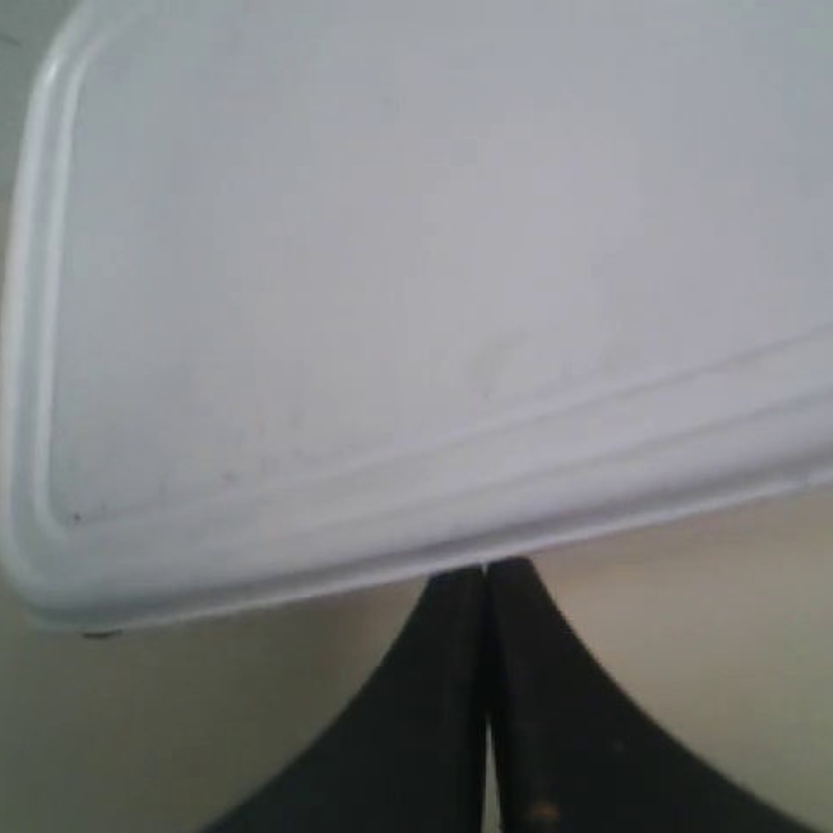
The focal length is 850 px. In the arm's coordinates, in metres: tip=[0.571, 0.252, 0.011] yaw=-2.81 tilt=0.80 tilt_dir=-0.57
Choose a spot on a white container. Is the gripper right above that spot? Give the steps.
White container: pixel (401, 287)
Where the gripper would land: (615, 620)
Gap right in the picture ≈ -0.036 m
Gap up in the picture ≈ 0.066 m
Picture right, in the arm's axes = (cos(yaw), sin(yaw)) = (cos(-2.81), sin(-2.81)) = (-0.946, -0.326)
Picture up, in the arm's axes = (-sin(yaw), cos(yaw)) = (0.326, -0.946)
Move = gap right · picture right + gap up · picture up = -0.036 · (-0.946, -0.326) + 0.066 · (0.326, -0.946) = (0.056, -0.051) m
Target = tip + move = (0.571, 0.252) + (0.056, -0.051) = (0.627, 0.201) m
Distance to move = √(0.056² + (-0.051)²) = 0.076 m
Lined up (within 0.02 m)? 0.076 ≥ 0.02, so no
